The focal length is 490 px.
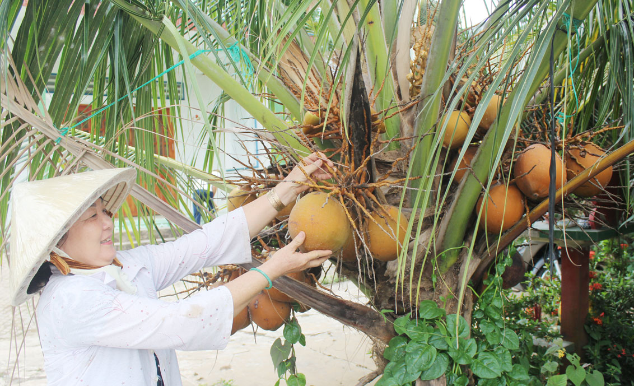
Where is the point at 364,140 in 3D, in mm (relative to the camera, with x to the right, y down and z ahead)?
(130, -142, 1327)

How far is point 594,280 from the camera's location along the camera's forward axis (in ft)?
10.9

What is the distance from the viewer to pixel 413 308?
5.41ft

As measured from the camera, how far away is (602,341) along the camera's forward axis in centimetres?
263

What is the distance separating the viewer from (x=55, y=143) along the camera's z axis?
1575 mm

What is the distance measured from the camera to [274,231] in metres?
1.61

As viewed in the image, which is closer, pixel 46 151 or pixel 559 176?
pixel 559 176

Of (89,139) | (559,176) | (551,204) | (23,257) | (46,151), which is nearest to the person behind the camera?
(551,204)

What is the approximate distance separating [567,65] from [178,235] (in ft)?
5.19

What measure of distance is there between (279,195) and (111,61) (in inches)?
31.1

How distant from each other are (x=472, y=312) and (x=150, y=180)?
1.40m

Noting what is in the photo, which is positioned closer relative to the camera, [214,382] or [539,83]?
[539,83]

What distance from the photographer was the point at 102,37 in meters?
1.59

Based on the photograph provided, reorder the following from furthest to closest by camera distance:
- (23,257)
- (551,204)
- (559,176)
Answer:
(559,176) > (23,257) > (551,204)

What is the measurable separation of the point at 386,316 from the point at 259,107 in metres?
0.82

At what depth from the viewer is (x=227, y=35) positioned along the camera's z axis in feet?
5.84

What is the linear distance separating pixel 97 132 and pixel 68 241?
0.83 m

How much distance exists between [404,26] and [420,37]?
92 millimetres

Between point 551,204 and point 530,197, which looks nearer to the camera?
point 551,204

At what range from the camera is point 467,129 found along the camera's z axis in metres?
1.45

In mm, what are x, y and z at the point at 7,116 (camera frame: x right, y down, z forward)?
(-964, -237, 1519)

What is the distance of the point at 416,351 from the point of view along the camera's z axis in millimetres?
1467

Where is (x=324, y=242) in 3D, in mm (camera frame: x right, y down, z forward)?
(20, 129, 1261)
